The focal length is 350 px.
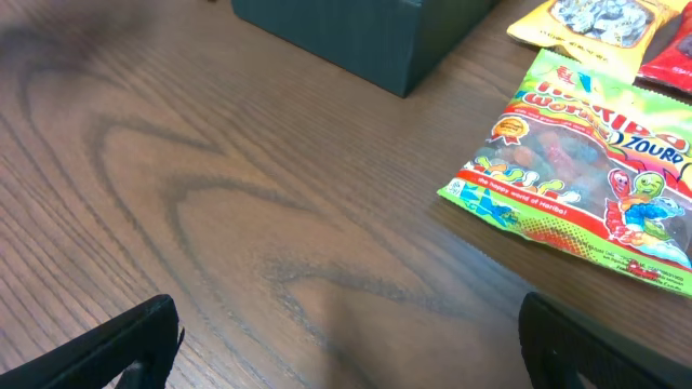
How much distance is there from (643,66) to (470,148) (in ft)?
0.566

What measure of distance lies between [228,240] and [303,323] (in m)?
0.070

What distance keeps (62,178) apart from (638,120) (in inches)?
16.49

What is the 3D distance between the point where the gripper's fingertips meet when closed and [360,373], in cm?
10.3

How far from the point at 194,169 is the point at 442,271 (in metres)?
0.182

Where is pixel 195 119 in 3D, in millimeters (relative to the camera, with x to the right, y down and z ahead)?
(-117, -58, 276)

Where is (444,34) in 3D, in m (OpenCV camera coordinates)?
(0.084, -0.131, 0.287)

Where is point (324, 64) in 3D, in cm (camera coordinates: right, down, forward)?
(-1.6, -11.5, 31.4)

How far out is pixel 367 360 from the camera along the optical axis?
7.18 inches

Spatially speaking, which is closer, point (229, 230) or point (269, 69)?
point (229, 230)

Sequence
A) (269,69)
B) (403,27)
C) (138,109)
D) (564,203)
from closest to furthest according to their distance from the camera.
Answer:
(564,203), (403,27), (138,109), (269,69)

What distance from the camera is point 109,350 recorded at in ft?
0.226

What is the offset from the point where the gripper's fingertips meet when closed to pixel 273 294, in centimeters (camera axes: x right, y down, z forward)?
(-4.0, 2.4, 10.6)

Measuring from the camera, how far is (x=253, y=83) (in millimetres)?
300

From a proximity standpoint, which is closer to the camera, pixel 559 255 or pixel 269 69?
pixel 559 255

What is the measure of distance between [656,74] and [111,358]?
39.5 centimetres

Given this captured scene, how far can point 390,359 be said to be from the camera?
0.600ft

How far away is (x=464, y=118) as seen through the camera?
0.914 feet

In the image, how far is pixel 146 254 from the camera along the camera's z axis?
0.702 feet

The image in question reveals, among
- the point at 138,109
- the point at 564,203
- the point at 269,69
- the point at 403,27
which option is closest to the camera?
the point at 564,203

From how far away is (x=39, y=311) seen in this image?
0.195m

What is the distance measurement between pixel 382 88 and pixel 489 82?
3.71 inches

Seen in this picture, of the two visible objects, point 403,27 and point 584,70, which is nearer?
point 403,27

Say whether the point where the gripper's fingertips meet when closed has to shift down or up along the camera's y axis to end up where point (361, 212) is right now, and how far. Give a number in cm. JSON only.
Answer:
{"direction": "up", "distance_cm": 2.2}

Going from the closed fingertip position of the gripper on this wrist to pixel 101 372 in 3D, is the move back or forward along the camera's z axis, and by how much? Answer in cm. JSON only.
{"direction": "back", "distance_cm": 2.8}

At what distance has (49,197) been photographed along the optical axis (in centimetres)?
23.6

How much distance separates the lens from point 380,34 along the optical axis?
0.845 feet
